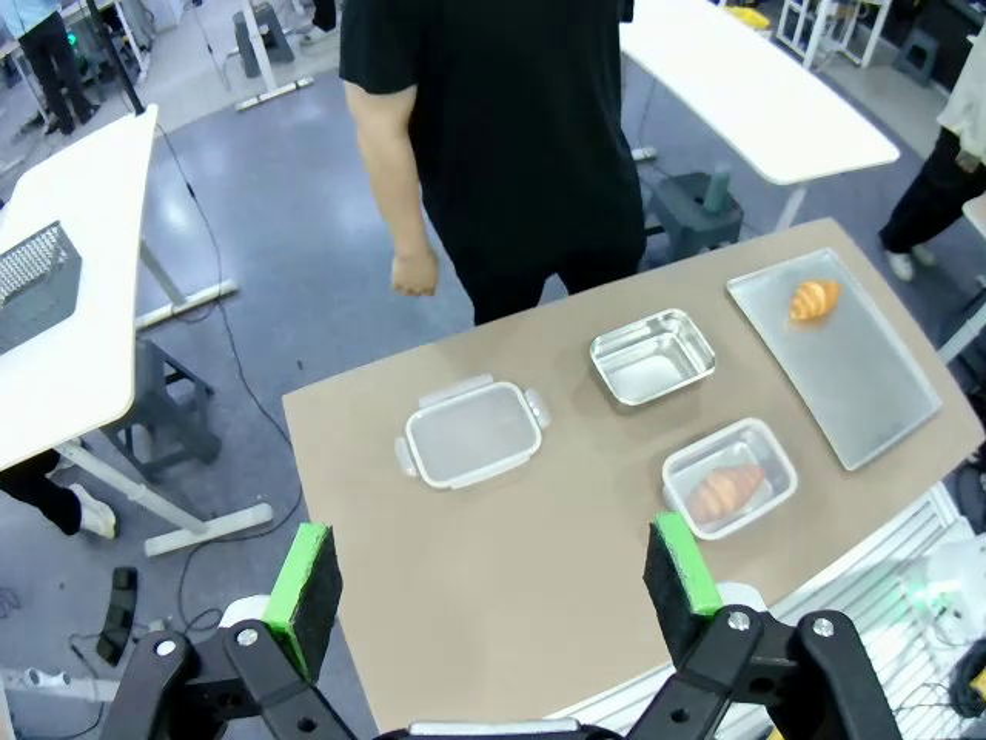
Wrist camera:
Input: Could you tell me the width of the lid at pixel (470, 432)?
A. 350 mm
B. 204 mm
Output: B.
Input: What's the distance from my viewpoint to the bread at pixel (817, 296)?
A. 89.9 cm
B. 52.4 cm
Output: A.
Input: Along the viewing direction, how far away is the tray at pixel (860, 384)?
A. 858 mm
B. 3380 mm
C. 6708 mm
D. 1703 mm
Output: A.
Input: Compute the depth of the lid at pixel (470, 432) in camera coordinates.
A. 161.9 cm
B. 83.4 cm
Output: B.
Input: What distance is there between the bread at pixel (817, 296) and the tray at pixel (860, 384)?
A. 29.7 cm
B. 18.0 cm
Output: B.
